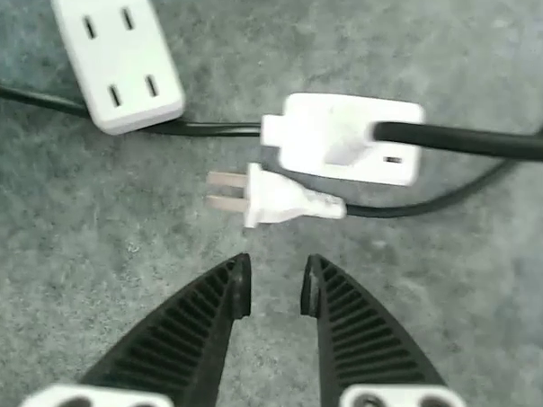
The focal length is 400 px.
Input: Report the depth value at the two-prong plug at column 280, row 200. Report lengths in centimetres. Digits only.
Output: 14.7
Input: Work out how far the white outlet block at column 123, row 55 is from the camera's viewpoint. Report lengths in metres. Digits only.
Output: 0.131
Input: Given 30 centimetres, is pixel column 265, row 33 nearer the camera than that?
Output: Yes
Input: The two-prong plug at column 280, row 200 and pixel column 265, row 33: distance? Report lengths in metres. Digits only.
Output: 0.064
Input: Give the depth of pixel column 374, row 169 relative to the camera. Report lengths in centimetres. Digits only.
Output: 14.3
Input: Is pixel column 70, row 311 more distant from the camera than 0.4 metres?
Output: No
